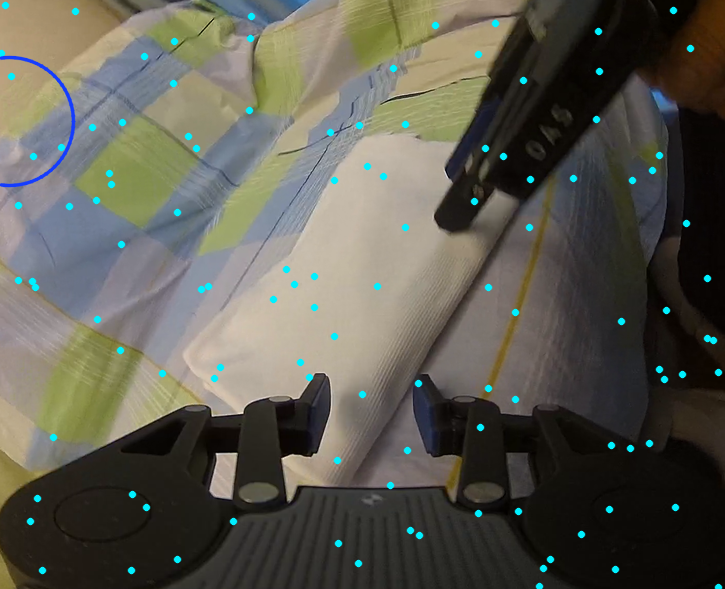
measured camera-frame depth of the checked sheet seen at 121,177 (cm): 49.7
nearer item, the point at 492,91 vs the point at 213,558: point at 213,558
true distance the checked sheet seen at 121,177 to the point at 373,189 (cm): 46.3
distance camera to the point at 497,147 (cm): 11.8
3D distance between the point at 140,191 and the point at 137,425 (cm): 35.6
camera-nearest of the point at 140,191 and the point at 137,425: point at 137,425
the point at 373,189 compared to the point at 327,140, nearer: point at 373,189
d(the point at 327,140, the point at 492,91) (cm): 32.2
